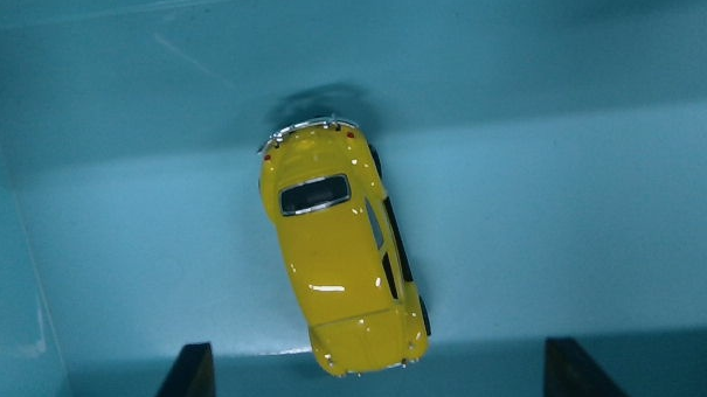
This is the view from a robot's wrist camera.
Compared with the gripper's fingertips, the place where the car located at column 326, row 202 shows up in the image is higher.
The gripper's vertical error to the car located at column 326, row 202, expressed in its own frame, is 0.04 m up.
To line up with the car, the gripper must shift left.
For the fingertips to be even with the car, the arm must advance 0.04 m.
